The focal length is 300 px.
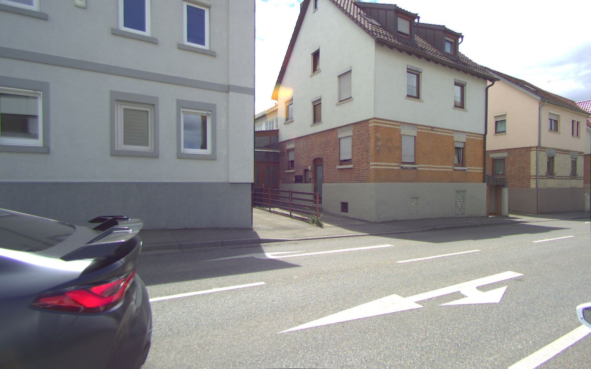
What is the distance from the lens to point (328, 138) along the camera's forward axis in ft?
51.6

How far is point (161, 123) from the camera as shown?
28.4ft

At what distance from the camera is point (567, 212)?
21100 mm

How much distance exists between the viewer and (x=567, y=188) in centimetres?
2377

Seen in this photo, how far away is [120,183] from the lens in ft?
26.6

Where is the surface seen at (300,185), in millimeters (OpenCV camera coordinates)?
(160, -50, 17984)

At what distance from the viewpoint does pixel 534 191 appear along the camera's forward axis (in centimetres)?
2072

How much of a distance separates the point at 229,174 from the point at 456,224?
9653 millimetres

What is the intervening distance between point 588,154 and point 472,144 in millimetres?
20899

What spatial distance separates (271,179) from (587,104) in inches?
1428

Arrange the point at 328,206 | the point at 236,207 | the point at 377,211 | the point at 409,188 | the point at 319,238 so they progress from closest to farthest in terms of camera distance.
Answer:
the point at 319,238, the point at 236,207, the point at 377,211, the point at 409,188, the point at 328,206

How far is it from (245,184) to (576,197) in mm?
28546

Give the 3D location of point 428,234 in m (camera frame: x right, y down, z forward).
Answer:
(4.38, 1.53, 10.16)

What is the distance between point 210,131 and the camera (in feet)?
30.6

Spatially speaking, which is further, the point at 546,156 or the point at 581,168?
the point at 581,168

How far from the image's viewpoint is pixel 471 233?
10.7 meters

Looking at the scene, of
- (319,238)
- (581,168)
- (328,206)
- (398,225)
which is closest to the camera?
(319,238)

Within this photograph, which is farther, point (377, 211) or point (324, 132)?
point (324, 132)

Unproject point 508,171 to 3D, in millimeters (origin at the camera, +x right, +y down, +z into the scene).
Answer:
(15338, -1052, 22083)

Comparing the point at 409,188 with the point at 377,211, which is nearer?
the point at 377,211

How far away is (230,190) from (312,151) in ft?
26.2

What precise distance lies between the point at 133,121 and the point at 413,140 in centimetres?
1225

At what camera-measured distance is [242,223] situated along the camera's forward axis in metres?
9.89
